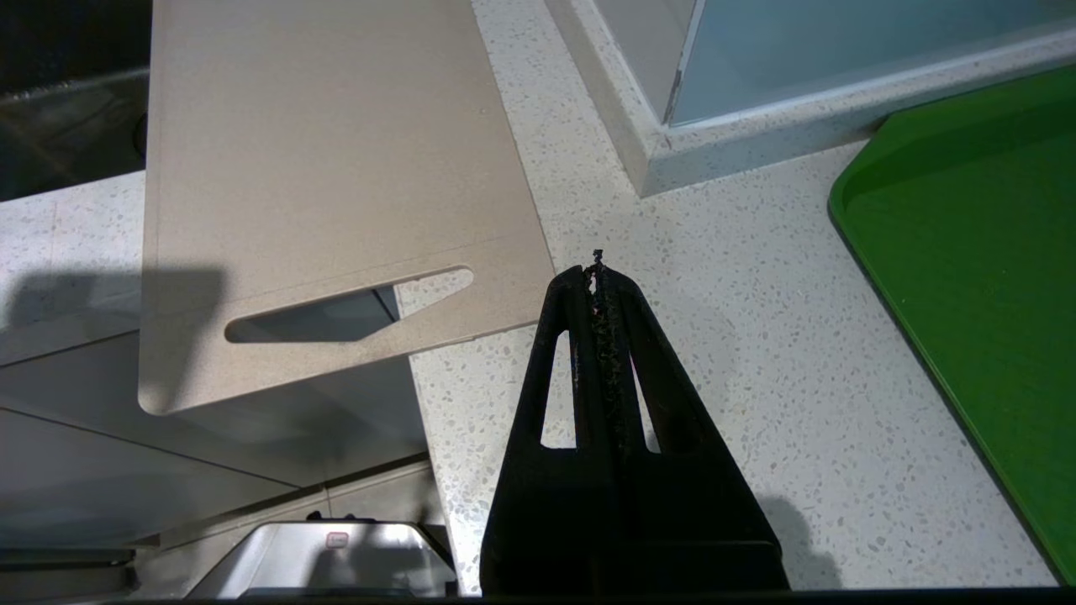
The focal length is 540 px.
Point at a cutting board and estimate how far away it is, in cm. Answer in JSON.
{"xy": [338, 181], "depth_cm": 35.5}
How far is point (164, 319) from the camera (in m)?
0.32
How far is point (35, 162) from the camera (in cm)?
69.7
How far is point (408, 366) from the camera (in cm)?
33.5
